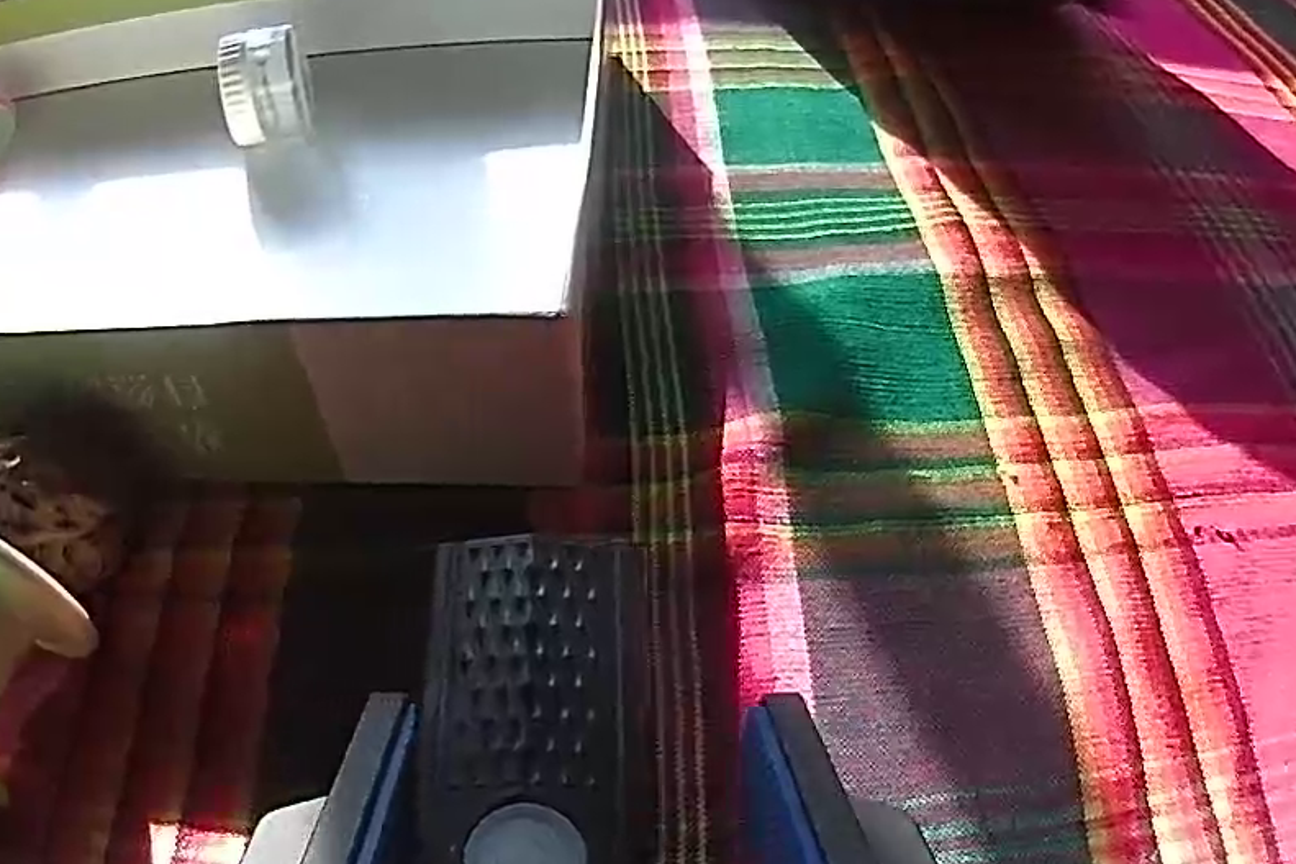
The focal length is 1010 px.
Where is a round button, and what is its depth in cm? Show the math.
Position in the image: (521, 859)
Endpoints: (462, 861), (587, 861)
Apparent size = 587 - 462 = 125 px
Actual size ≈ 1.3 cm
Depth = focal length * actual size / apparent size = 1010 * 1.3 / 125 = 10.5 cm
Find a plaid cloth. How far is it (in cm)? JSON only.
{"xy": [1087, 400], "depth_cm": 16.1}
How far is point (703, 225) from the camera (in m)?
0.20
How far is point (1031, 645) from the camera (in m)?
0.13
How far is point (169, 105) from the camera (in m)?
0.24
